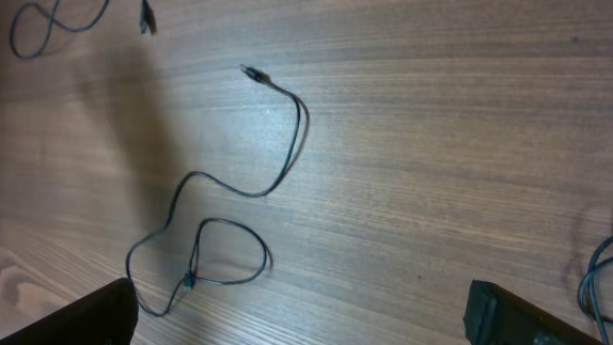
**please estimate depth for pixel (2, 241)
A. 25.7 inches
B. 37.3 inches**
A. 25.7 inches

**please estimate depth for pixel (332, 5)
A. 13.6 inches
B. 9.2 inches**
A. 13.6 inches

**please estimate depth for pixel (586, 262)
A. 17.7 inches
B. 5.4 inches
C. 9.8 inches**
C. 9.8 inches

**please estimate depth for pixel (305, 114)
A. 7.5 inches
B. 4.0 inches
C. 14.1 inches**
C. 14.1 inches

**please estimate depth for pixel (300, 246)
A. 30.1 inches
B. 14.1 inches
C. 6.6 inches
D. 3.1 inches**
B. 14.1 inches

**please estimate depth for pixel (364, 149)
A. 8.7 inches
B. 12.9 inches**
B. 12.9 inches

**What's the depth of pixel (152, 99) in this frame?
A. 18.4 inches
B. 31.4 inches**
A. 18.4 inches

